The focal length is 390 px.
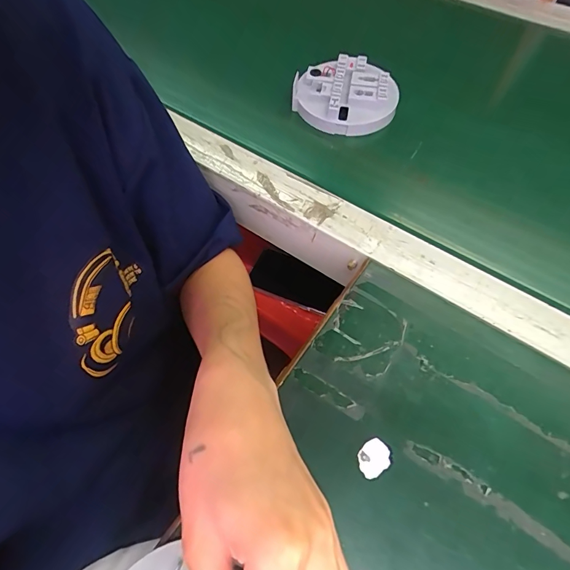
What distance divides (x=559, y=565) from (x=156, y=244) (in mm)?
301

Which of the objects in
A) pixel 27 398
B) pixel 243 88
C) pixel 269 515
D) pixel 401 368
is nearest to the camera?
pixel 269 515

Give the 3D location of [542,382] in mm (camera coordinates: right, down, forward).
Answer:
(165, 63, 247)

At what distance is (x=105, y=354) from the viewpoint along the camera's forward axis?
24.3 centimetres

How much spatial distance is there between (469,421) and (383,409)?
5.3cm

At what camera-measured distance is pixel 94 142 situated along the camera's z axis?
0.669 ft

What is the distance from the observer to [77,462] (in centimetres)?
24.9

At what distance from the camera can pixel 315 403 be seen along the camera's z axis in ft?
0.802

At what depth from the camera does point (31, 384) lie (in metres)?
0.208

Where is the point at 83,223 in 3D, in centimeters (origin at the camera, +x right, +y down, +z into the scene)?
(-11.4, -3.4, 21.7)

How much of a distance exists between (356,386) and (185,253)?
0.537 feet

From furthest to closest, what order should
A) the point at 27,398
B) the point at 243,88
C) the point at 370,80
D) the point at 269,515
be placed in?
1. the point at 243,88
2. the point at 370,80
3. the point at 27,398
4. the point at 269,515

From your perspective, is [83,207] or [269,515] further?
[83,207]

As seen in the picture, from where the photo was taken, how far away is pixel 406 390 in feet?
0.819

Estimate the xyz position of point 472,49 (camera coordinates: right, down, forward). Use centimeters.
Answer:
(26.9, -33.9, 55.4)

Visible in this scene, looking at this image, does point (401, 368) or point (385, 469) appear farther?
point (401, 368)

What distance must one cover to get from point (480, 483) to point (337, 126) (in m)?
0.310

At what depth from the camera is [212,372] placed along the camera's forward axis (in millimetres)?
206

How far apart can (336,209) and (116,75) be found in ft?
0.595

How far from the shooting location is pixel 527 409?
9.47 inches

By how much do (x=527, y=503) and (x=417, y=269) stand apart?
0.158m

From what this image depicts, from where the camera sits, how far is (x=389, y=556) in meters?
0.208

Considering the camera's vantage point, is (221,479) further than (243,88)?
No
